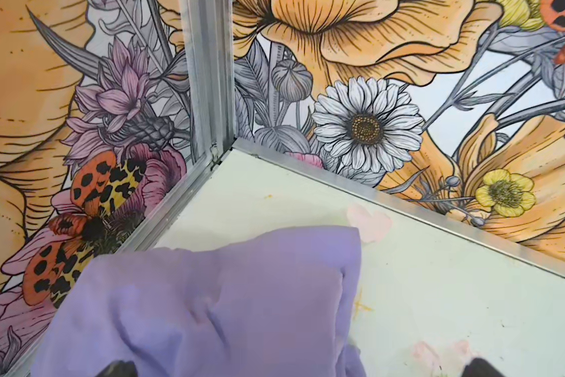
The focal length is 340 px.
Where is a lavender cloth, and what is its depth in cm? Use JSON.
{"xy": [229, 321], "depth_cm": 18.3}
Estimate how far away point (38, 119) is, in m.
0.243
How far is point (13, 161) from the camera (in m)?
0.236
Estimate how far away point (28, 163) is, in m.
0.247
